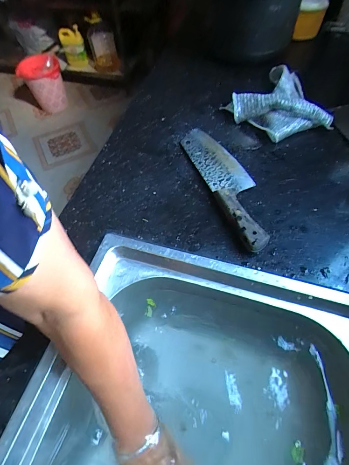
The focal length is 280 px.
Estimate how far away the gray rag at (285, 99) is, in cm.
58.0
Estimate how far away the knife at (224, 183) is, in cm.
49.4
